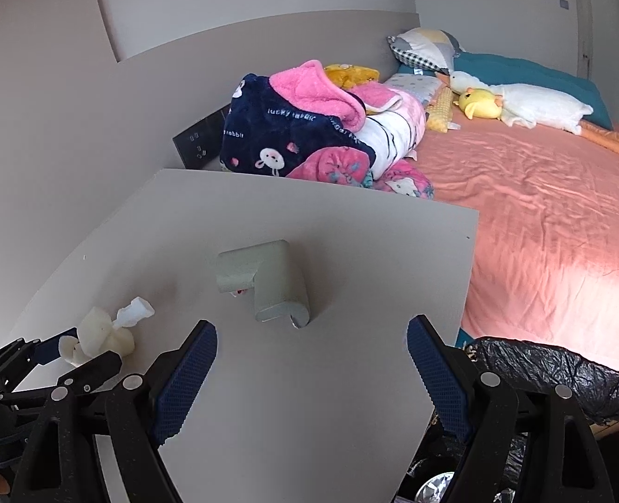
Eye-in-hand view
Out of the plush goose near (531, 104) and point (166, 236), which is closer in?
point (166, 236)

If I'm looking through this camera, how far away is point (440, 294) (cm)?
18.0

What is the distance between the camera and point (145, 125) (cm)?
40.1

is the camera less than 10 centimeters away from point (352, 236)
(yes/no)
no

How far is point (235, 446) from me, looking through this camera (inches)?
5.3

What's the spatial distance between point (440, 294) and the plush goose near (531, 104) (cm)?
132.4

